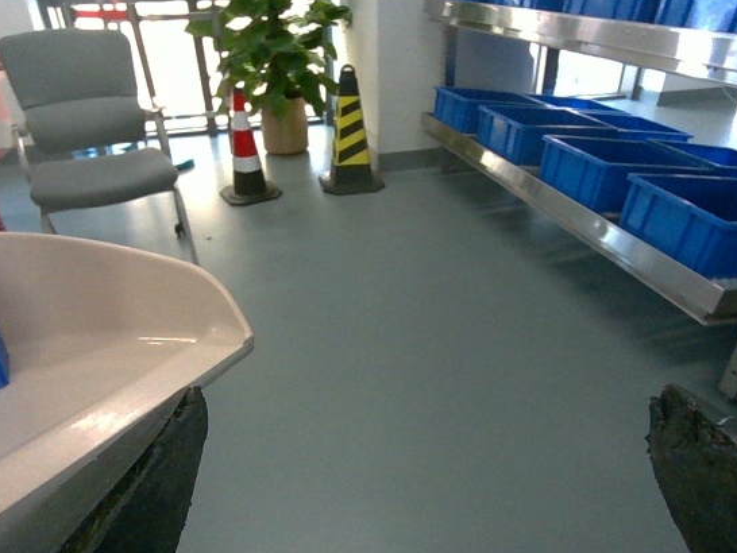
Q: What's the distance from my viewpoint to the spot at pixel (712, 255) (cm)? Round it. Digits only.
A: 138
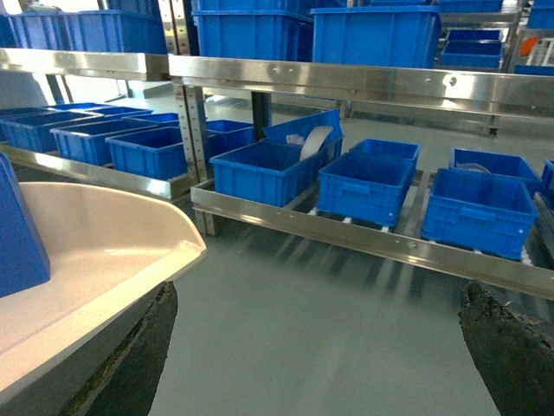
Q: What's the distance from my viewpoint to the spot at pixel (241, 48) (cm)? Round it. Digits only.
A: 121
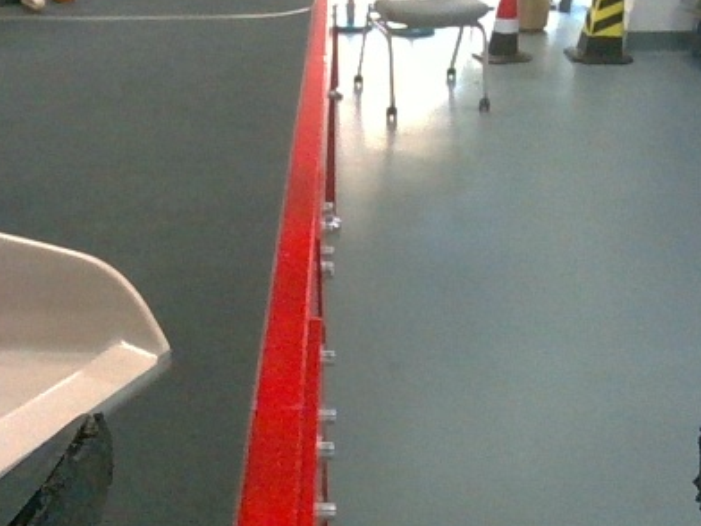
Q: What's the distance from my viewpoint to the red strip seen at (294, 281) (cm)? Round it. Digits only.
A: 57
